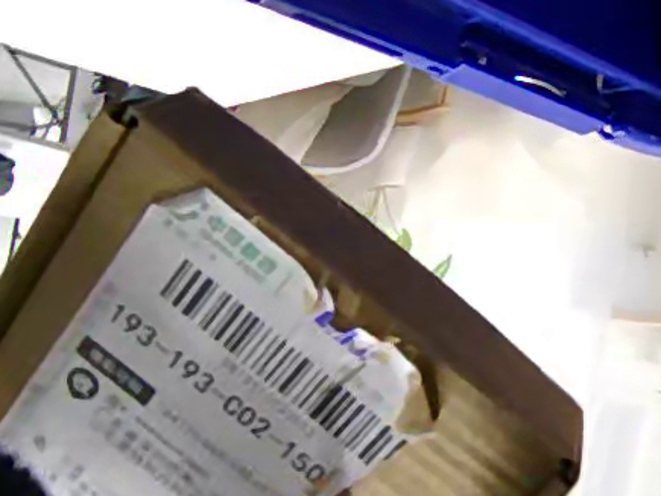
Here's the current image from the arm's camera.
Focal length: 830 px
From the viewpoint, the point at (205, 6) is farther than the point at (483, 46) by approximately 42 cm.
For the point at (58, 15) versus the point at (383, 23), closer to the camera is the point at (383, 23).
The real-world distance between the point at (205, 6) and the point at (383, 23) is approximately 47 cm.
Relative to the camera, the point at (559, 263) sits at a depth of 71 cm.
